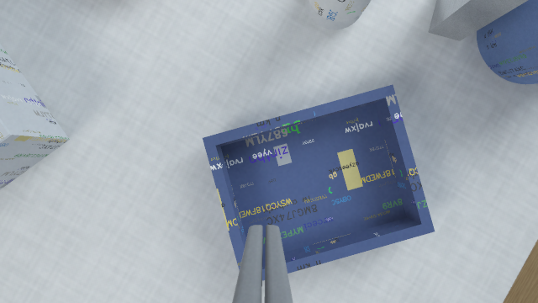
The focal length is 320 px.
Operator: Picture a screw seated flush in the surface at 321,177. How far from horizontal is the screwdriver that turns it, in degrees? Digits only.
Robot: 90
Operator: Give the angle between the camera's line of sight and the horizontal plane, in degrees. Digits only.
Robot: 89
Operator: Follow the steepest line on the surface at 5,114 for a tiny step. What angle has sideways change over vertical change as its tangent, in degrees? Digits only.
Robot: 0
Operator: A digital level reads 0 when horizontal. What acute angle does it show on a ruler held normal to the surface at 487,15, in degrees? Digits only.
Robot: 0
